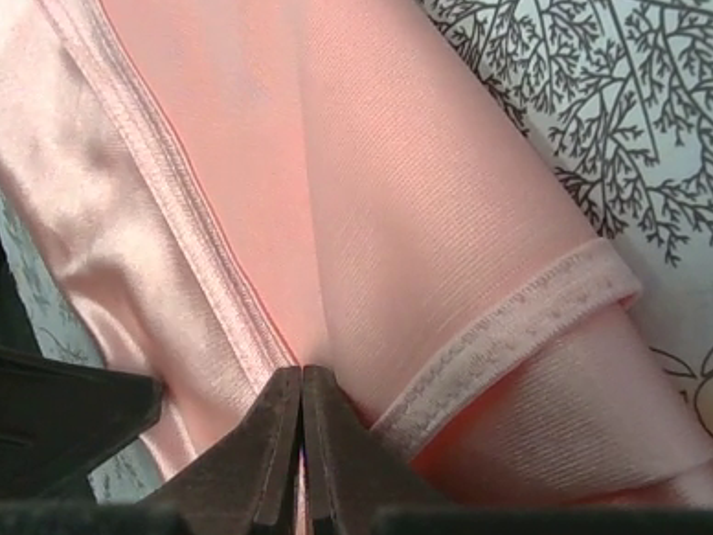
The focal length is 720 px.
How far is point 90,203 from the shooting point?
8.29 inches

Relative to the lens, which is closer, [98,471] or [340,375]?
[340,375]

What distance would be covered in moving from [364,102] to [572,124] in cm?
3.1

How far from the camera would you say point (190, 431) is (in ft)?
0.65

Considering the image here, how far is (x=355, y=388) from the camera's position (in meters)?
0.13

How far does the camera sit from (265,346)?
160mm

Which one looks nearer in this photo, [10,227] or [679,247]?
[679,247]

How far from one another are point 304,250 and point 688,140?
76mm

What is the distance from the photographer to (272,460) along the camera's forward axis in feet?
0.30

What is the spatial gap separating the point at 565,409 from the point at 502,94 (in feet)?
0.15

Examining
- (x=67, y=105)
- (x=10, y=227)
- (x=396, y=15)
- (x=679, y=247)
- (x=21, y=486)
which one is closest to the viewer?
(x=679, y=247)

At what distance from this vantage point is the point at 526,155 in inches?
4.00

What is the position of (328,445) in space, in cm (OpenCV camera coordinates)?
(-0.4, 2.4, 9.8)

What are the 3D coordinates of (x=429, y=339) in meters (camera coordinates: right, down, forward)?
(0.011, 0.011, 0.109)

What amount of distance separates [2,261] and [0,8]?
18.3cm

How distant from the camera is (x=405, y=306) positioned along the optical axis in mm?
113

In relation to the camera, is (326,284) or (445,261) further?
(326,284)

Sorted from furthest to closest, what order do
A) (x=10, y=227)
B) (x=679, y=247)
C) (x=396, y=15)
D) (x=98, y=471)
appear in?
1. (x=10, y=227)
2. (x=98, y=471)
3. (x=396, y=15)
4. (x=679, y=247)

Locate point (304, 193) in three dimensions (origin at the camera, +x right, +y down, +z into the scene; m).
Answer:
(-0.010, -0.014, 0.141)

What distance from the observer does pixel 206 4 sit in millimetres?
152

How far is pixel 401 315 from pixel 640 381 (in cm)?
3.7

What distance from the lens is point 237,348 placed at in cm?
16.6

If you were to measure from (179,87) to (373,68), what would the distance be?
7.3 centimetres
